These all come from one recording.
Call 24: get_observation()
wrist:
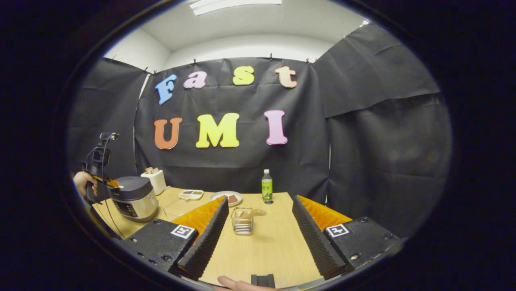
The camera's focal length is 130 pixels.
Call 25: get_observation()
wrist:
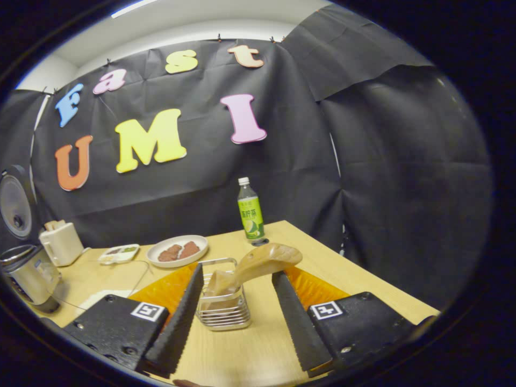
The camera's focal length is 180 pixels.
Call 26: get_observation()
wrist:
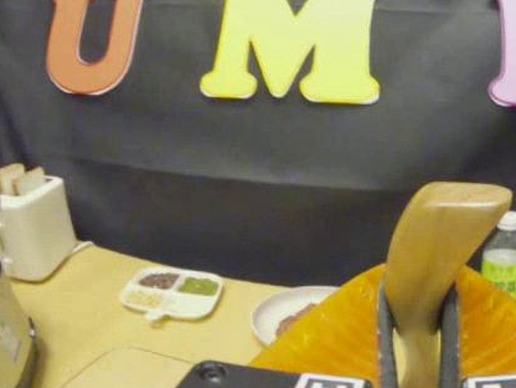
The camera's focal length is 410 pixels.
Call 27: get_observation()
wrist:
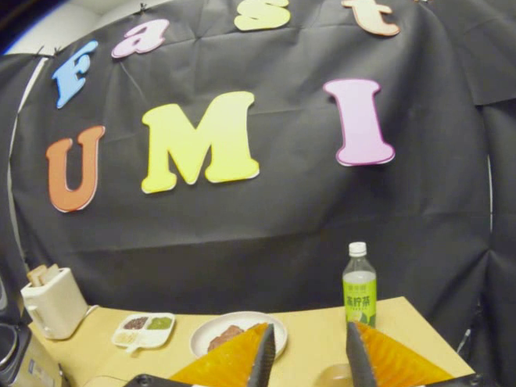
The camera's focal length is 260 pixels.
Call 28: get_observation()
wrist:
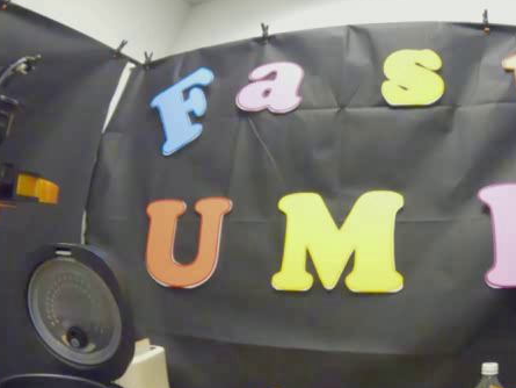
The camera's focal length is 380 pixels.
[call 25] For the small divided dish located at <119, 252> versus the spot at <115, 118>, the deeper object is the spot at <115, 118>.
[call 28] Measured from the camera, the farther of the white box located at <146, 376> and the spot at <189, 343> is the spot at <189, 343>.
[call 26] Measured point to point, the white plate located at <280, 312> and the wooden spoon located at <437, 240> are 539 millimeters apart.
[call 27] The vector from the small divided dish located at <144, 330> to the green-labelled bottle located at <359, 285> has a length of 522 millimeters.
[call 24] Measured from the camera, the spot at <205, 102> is 1003 millimeters away.
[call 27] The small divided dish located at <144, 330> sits 485 millimeters from the camera.
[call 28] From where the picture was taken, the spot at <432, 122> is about 999 millimeters away.
